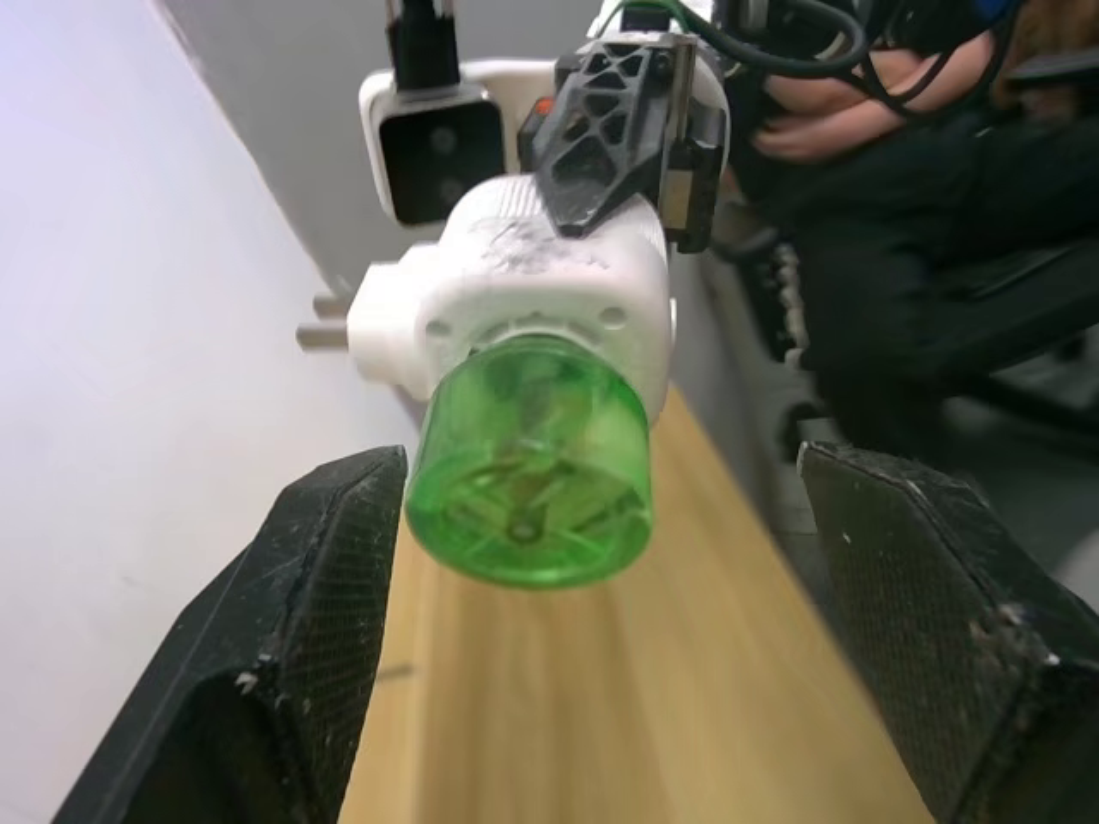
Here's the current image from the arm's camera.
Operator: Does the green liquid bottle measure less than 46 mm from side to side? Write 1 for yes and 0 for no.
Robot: 1
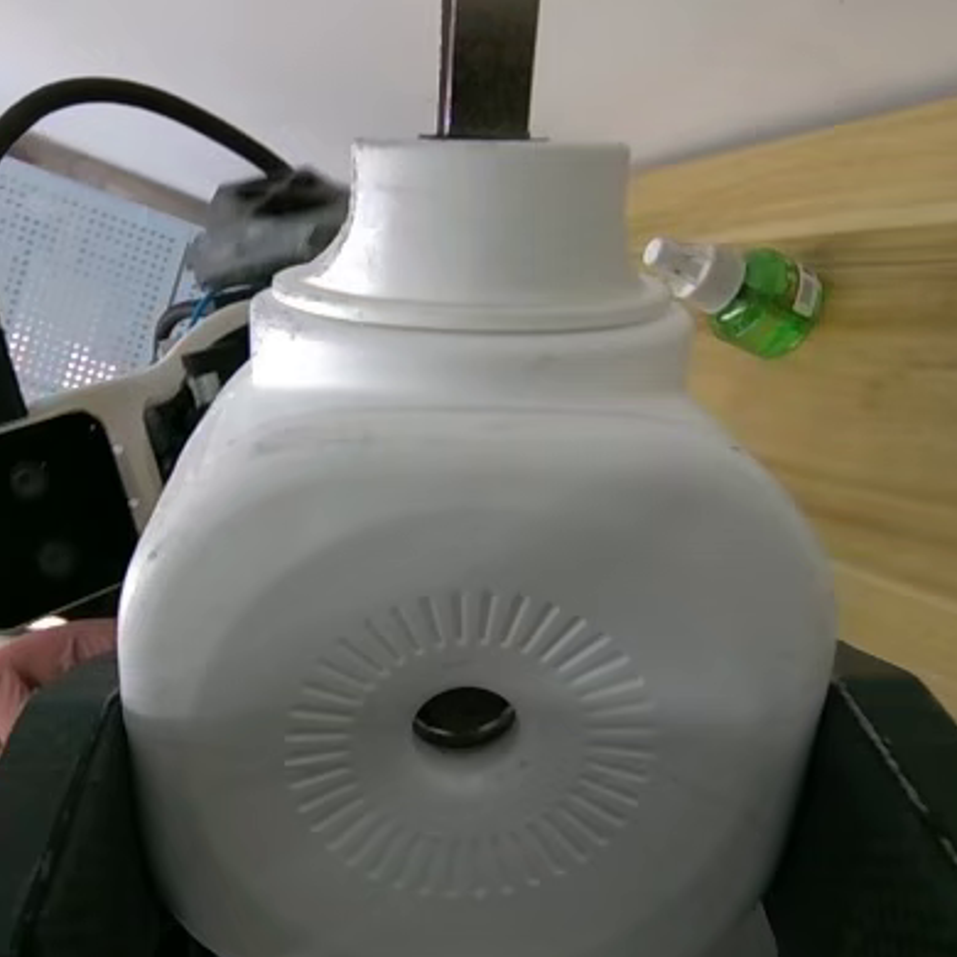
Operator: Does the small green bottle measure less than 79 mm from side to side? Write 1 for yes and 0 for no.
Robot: 1
